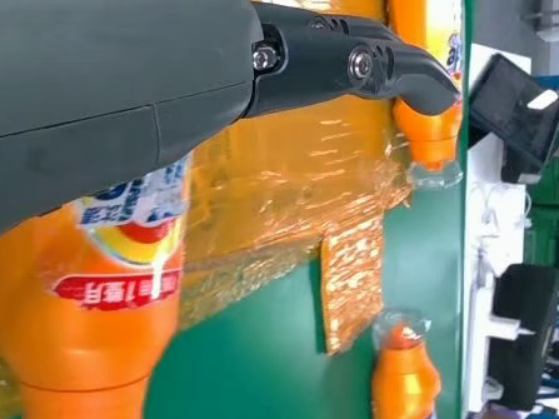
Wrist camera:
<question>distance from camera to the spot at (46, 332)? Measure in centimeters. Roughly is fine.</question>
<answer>About 21 cm</answer>
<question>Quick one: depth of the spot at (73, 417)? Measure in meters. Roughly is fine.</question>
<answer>About 0.22 m</answer>
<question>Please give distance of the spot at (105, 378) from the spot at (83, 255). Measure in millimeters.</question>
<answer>About 51 mm</answer>
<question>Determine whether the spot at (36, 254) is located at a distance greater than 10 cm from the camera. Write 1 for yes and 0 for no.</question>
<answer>1</answer>
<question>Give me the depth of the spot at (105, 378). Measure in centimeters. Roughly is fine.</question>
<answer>About 22 cm</answer>
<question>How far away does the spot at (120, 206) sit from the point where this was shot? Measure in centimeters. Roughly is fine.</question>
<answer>About 21 cm</answer>
